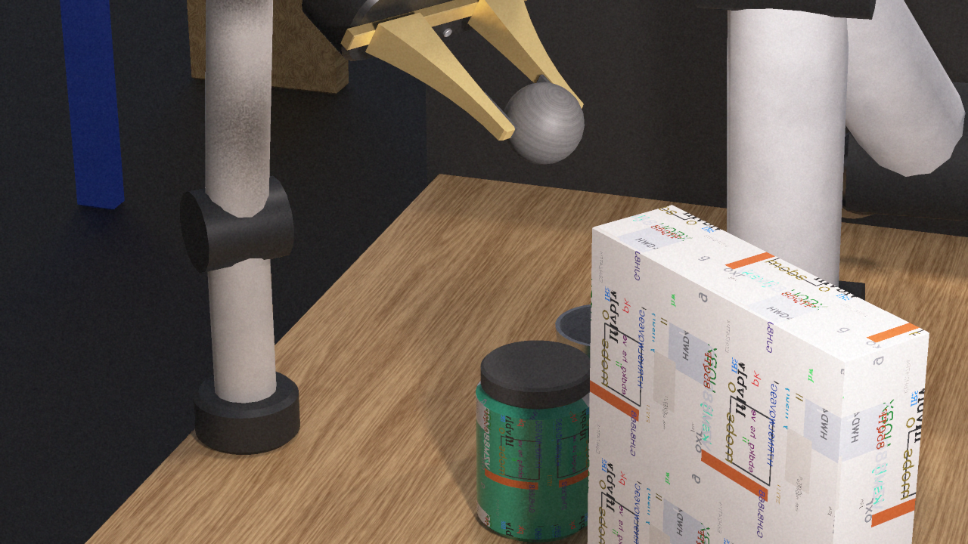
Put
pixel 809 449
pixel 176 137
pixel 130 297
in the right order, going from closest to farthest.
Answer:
pixel 809 449, pixel 130 297, pixel 176 137

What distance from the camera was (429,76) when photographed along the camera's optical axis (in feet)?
3.555

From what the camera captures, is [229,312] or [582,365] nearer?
[582,365]

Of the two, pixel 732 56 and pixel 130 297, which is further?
pixel 130 297

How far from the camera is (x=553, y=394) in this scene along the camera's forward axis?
1418mm

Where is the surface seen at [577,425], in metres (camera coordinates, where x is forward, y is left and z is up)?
(1.432, -0.059, -0.098)

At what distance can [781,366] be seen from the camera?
109.6 centimetres

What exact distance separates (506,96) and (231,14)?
60.4 centimetres

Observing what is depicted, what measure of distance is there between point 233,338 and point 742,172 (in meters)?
0.380

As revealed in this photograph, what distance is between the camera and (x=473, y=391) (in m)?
1.660

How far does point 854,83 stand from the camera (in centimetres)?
140.4

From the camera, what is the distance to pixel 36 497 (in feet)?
9.010

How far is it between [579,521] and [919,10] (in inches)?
24.37

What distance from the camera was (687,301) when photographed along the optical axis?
45.18 inches

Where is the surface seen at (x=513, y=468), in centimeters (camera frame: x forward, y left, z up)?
(143.8, -1.9, -12.6)

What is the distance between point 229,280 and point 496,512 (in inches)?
9.72

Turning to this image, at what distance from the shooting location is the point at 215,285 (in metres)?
1.540

